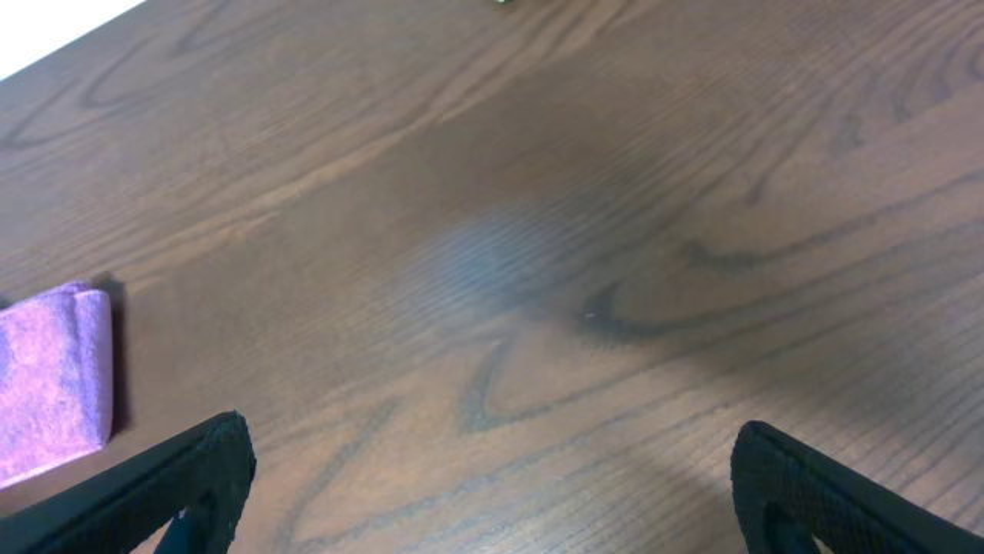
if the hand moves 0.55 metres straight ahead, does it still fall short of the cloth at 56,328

no

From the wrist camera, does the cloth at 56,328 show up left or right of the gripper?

left

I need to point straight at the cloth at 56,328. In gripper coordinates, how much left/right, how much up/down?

left by 0.308 metres / down by 0.109 metres

